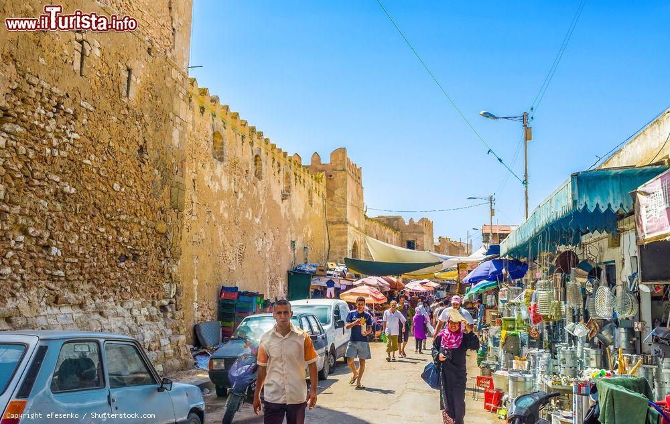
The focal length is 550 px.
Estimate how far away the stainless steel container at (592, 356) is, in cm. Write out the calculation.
Opposite edges: (593, 348), (593, 368)
Physical size ≈ 22.8 cm
Apparent size = 368 - 348 = 20 px
Distance from the camera = focal length · physical size / apparent size = 550 · 22.8 / 20 = 627.0 cm
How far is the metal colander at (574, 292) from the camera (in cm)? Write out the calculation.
Opposite edges: (572, 280), (574, 308)
Physical size ≈ 38.2 cm
Apparent size = √((574 - 572)² + (308 - 280)²) = 28 px
Distance from the camera = focal length · physical size / apparent size = 550 · 38.2 / 28 = 750.4 cm
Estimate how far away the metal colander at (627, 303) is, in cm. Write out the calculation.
Opposite edges: (621, 288), (621, 318)
Physical size ≈ 35.0 cm
Apparent size = 318 - 288 = 30 px
Distance from the camera = focal length · physical size / apparent size = 550 · 35.0 / 30 = 641.7 cm
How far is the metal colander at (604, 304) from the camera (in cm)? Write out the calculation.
Opposite edges: (604, 285), (603, 318)
Physical size ≈ 39.1 cm
Apparent size = √((604 - 603)² + (318 - 285)²) = 33 px
Distance from the camera = focal length · physical size / apparent size = 550 · 39.1 / 33 = 651.7 cm
